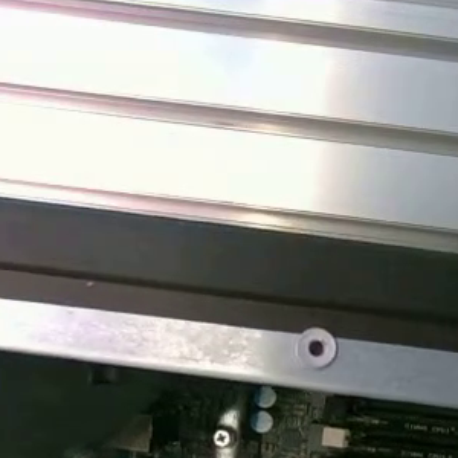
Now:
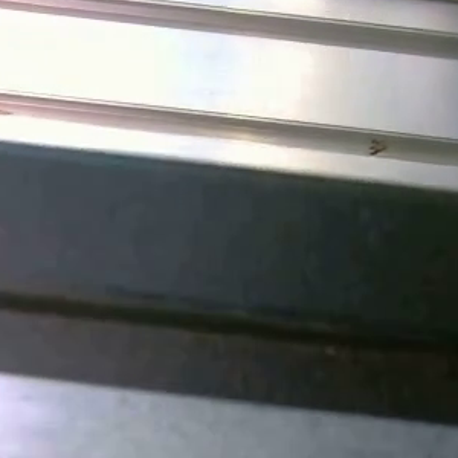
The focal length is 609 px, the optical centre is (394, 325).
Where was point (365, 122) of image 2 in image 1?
out of view
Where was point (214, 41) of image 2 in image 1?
[410, 65]
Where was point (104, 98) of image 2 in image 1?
[318, 114]
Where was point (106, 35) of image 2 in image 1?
[317, 58]
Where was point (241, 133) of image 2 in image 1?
[434, 146]
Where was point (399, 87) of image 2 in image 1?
out of view
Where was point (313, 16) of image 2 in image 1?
out of view
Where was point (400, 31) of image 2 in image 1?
out of view
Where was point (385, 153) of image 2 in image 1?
out of view
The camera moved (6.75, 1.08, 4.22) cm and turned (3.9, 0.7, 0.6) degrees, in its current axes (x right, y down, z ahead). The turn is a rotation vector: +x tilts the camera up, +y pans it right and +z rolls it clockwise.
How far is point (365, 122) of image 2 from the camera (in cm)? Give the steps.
Same point in image 1: out of view, so can't triangulate
Estimated depth ≈ 21.6 cm
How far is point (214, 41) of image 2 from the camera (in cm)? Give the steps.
Same point in image 1: (410, 65)
Lens distortion: small
Without the rotation = (410, 65) rotated by (-3.9, -0.7, -0.6) degrees = (400, 113)
Shift in x = 400 − 214 = 186 px
Pixels from centre = 400 − 394 = 6 px
Depth = (focal length × move right − pixels from centre × move ahead) / shift = (609 × 6.75 − 6 × 4.22) / 186 = (4110.75 − 25.32) / 186 = 4085.43 / 186 = 22.0 cm
